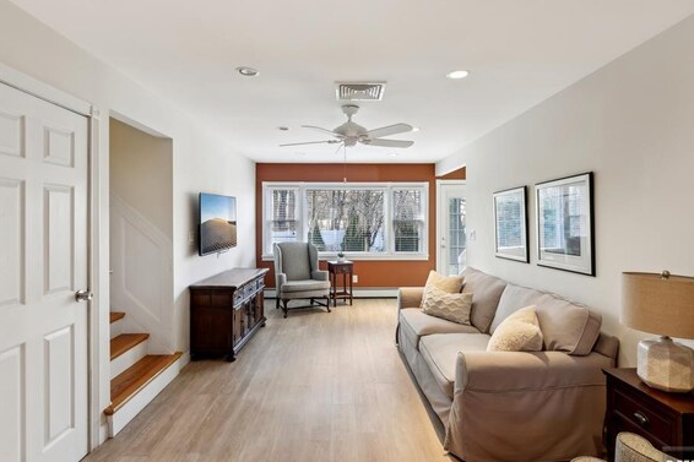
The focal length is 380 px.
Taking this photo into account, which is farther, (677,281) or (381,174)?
(381,174)

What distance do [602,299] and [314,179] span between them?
5202 mm

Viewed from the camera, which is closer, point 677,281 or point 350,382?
point 677,281

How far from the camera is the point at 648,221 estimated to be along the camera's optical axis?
221 centimetres

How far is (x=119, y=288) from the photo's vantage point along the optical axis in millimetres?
3548

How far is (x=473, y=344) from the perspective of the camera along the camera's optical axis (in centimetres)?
301

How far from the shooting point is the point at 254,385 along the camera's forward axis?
3406mm

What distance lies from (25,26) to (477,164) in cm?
443

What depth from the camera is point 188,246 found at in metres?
3.88

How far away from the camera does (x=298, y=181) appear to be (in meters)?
7.00

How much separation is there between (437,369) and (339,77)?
2210 mm

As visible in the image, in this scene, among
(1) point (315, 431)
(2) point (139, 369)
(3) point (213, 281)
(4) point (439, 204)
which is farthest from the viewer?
(4) point (439, 204)

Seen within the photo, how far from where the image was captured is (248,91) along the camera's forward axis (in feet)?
9.93

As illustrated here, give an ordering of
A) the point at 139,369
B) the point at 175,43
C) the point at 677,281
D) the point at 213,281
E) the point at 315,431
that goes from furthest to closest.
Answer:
the point at 213,281 → the point at 139,369 → the point at 315,431 → the point at 175,43 → the point at 677,281

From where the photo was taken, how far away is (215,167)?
15.5 ft

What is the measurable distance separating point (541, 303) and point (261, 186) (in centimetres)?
531

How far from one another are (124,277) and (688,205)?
4194 millimetres

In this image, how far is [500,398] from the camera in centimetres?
228

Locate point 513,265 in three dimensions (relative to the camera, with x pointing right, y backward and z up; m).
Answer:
(1.69, -3.85, -0.35)

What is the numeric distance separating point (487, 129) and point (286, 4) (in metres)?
3.18

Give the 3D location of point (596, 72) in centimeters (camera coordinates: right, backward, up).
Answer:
(172, -259, 109)

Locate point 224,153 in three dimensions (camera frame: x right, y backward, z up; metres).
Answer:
(-1.65, -5.11, 1.05)

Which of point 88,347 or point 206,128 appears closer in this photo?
point 88,347
